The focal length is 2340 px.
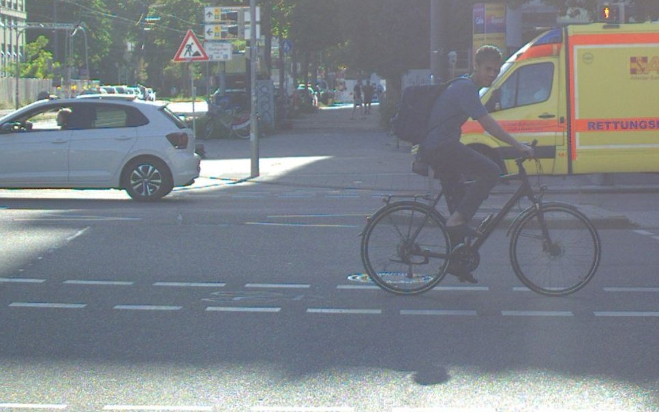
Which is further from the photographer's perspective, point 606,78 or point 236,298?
point 606,78

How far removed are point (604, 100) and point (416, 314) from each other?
21025 mm

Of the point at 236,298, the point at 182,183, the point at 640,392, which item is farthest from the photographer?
the point at 182,183

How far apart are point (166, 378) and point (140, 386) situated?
425 millimetres

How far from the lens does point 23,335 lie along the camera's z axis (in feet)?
48.3

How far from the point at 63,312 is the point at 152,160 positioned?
1590 cm

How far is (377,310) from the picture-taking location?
1665 cm

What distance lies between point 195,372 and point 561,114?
2463cm

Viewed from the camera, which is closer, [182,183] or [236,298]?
[236,298]

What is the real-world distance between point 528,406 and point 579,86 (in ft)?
83.7

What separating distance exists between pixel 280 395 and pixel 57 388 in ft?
3.80

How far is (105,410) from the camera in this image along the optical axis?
11.5 m

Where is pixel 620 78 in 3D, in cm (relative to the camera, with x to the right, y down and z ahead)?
(464, -202, 3704)

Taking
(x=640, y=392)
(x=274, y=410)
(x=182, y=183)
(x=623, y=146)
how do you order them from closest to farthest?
1. (x=274, y=410)
2. (x=640, y=392)
3. (x=182, y=183)
4. (x=623, y=146)

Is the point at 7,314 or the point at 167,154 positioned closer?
the point at 7,314

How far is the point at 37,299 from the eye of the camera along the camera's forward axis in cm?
1709

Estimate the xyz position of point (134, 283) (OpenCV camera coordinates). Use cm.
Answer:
(-152, 60, 1839)

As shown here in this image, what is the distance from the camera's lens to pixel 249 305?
16.9 m

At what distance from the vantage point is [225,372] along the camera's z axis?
42.8ft

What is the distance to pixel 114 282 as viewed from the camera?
60.3 feet

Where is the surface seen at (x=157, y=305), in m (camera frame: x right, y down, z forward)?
(-1.23, 0.70, 16.86)

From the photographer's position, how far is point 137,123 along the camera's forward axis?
32.4m

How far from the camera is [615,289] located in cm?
1836
